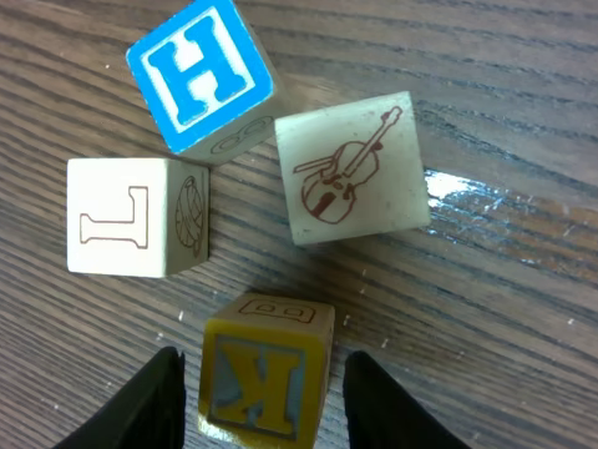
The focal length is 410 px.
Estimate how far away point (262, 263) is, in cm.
12.7
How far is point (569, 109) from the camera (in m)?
0.106
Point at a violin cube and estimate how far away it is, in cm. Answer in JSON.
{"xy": [348, 144], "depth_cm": 8.9}
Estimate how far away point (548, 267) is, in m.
0.108
